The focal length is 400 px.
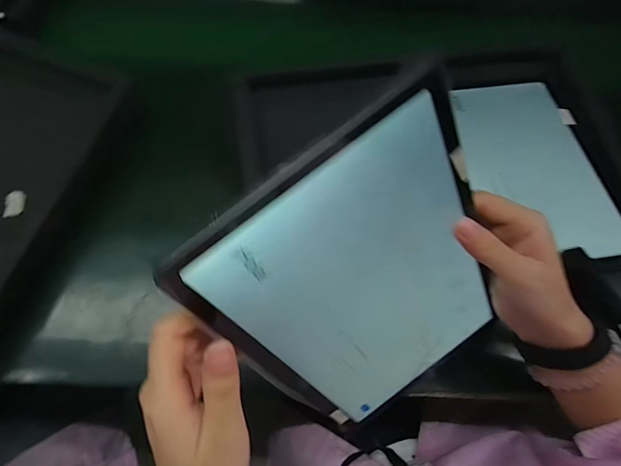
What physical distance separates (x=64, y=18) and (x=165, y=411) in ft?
1.764

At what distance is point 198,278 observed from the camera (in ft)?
0.627

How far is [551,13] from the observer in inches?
28.41

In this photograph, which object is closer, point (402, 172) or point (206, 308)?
point (206, 308)

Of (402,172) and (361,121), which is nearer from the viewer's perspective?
(361,121)

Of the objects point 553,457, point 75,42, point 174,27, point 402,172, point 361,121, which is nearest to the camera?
point 361,121

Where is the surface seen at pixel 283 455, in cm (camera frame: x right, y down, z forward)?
(-3.6, 29.1, 51.9)

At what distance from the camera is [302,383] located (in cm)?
27.5

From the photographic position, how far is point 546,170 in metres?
0.514

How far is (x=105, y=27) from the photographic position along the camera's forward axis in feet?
1.746

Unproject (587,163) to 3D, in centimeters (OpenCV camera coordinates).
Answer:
(31.1, -7.8, 44.5)

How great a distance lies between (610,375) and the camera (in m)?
0.298

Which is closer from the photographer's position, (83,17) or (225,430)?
(225,430)

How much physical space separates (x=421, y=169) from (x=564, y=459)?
0.899ft

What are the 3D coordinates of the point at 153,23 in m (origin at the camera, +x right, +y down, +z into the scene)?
(-0.219, -0.293, 0.555)

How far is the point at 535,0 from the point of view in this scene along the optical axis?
74.4cm

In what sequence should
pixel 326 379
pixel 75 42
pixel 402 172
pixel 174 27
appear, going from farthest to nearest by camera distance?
pixel 174 27 → pixel 75 42 → pixel 326 379 → pixel 402 172

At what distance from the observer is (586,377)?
30.0cm

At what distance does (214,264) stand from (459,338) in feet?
0.782

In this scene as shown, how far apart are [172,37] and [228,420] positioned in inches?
21.15

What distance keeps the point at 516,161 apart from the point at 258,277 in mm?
493

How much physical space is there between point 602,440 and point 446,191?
248 millimetres

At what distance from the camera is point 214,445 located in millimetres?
195
